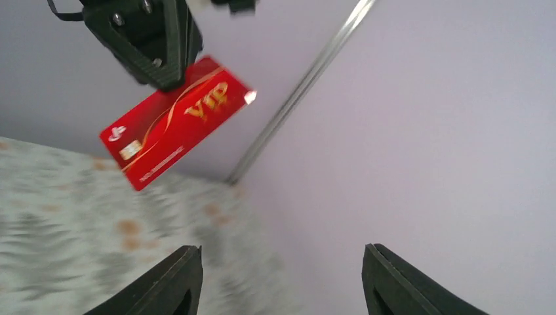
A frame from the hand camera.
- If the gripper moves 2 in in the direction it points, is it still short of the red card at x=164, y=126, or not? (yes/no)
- yes
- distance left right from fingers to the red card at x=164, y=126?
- 6.9 cm left
